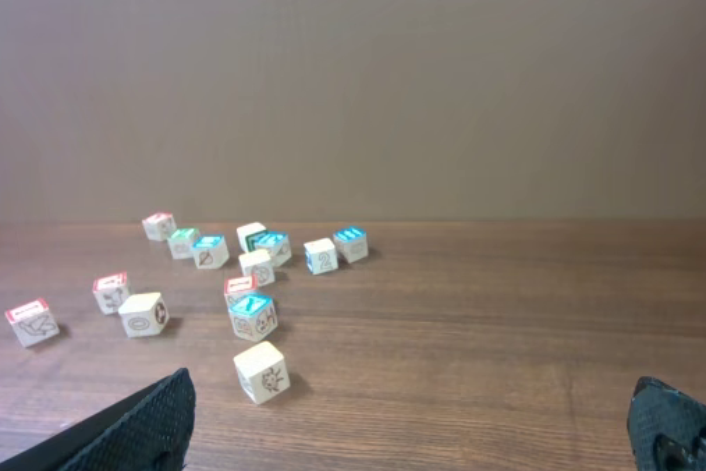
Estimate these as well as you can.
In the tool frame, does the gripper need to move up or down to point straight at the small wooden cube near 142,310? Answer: down
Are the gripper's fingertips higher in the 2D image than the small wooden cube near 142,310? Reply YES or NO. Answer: NO
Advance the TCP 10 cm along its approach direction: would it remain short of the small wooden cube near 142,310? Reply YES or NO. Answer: YES
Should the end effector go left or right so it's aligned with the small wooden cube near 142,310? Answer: left
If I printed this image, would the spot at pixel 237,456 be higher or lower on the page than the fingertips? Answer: lower
